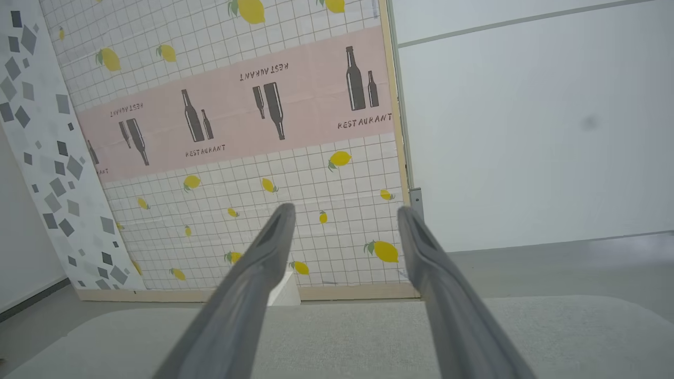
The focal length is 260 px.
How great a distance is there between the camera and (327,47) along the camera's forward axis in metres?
0.789

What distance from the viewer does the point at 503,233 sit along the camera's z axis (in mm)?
1012

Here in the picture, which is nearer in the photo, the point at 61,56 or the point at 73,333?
the point at 73,333

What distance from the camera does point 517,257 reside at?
3.411 feet

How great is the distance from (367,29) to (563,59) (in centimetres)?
66.4

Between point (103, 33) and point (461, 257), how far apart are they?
1637mm

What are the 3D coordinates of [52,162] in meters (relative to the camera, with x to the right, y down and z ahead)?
(-1.302, -0.116, 1.119)

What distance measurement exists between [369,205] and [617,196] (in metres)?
0.910

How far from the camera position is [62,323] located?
121.3 centimetres

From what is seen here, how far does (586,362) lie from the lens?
27.2 centimetres

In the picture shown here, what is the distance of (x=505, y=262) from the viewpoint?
1047 millimetres

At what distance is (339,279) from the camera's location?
99.6 cm

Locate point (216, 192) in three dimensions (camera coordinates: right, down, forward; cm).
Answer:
(-46.3, 1.8, 99.4)

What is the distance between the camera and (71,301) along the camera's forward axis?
141.9 centimetres

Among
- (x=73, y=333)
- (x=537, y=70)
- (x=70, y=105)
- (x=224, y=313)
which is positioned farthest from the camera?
(x=70, y=105)

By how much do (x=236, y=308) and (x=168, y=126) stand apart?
3.632ft

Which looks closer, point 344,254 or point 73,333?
point 73,333

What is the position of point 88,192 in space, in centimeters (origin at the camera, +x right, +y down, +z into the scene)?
(-111.5, 2.1, 112.1)

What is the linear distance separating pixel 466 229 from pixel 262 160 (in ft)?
2.736

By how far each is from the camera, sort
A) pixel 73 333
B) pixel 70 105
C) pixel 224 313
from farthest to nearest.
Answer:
pixel 70 105
pixel 73 333
pixel 224 313

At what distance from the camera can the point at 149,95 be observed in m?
0.937

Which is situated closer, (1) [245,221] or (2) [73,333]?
(2) [73,333]

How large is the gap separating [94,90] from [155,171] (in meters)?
0.394
